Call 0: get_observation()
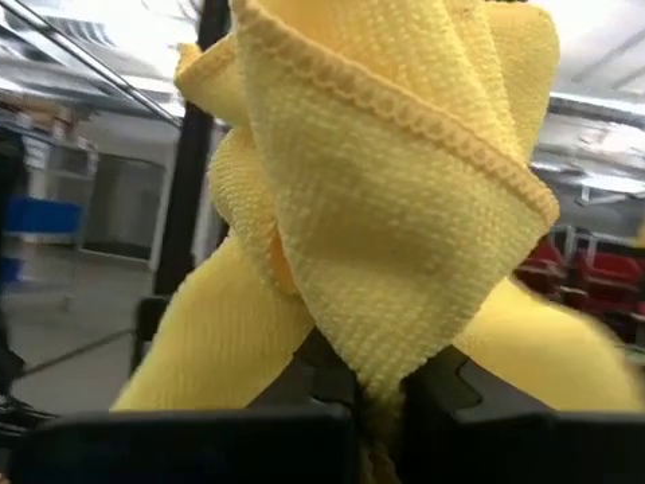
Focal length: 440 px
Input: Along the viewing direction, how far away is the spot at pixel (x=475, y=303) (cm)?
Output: 7.9cm
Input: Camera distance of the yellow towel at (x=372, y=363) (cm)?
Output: 7.6cm
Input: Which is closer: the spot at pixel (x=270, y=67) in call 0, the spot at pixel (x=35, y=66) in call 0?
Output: The spot at pixel (x=270, y=67) in call 0
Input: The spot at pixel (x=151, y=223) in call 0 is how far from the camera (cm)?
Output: 484.8cm
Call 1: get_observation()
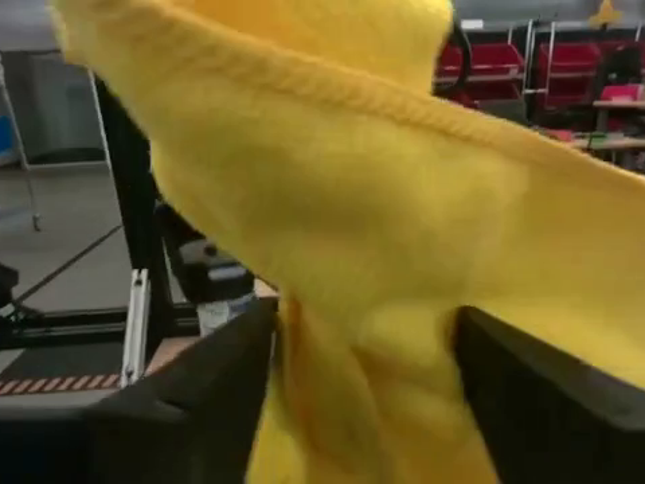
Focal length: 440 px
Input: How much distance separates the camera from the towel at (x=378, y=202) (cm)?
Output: 9.0cm
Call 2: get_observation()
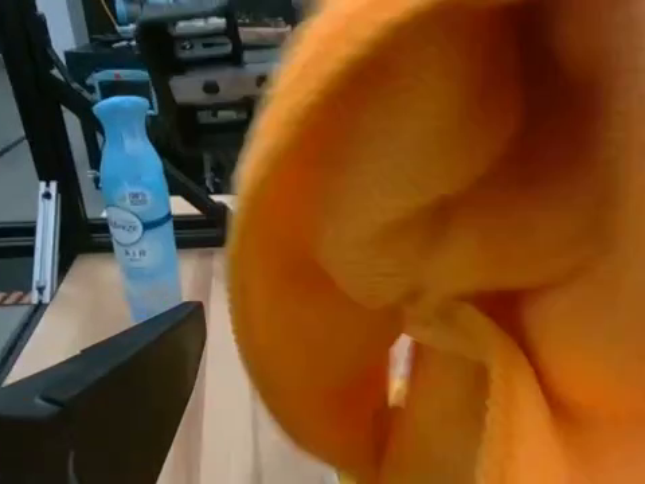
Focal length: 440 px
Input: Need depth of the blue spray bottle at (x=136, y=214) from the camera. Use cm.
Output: 40.1cm
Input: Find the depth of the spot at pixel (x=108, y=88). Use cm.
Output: 220.9cm
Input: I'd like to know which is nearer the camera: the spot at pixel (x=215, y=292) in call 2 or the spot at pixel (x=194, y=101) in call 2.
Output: The spot at pixel (x=194, y=101) in call 2
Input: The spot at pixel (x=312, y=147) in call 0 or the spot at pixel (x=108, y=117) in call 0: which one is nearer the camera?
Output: The spot at pixel (x=312, y=147) in call 0
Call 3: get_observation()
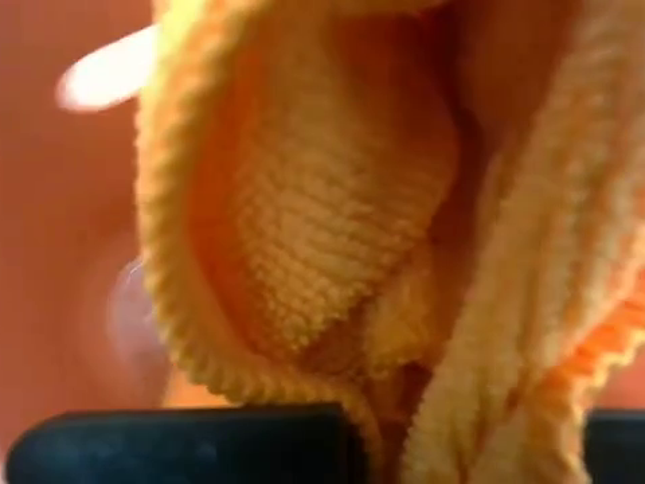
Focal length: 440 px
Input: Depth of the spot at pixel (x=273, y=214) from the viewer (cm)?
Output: 7.8cm
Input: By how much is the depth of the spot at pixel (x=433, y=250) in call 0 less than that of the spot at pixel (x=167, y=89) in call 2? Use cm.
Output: 8.8cm
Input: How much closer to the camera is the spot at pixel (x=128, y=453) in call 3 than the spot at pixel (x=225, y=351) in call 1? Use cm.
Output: 4.1cm
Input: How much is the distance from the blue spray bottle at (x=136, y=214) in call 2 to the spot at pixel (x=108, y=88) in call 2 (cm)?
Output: 216.0cm
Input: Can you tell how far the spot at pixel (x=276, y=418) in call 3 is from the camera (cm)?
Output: 3.6cm
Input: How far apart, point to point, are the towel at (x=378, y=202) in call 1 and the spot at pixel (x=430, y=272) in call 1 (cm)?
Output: 2.1cm
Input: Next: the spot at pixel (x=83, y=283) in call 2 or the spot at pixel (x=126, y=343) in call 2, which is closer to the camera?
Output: The spot at pixel (x=126, y=343) in call 2
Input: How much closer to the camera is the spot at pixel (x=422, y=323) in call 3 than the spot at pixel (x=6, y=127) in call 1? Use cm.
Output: 354.4cm
